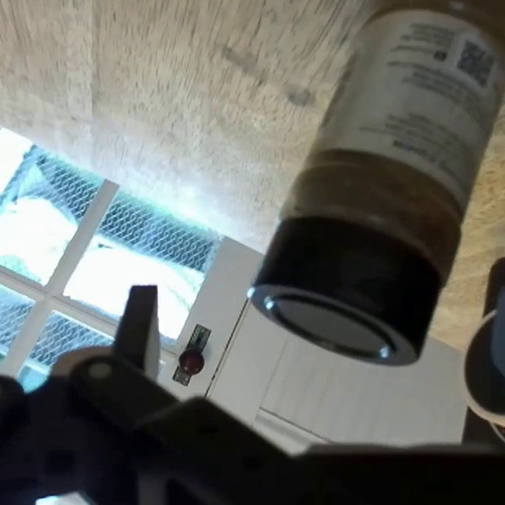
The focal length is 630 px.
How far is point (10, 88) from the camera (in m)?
0.368
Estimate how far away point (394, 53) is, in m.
0.163
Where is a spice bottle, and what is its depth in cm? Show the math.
Pixel: (405, 107)
Opposite edges: (315, 138), (470, 196)
Apparent span = √((470 − 315)² + (196 − 138)²) = 165 px
Real span ≈ 4.1 cm
Distance from the camera = focal length × real span / apparent span = 630 × 4.1 / 165 = 15.7 cm
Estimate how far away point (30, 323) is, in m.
1.790
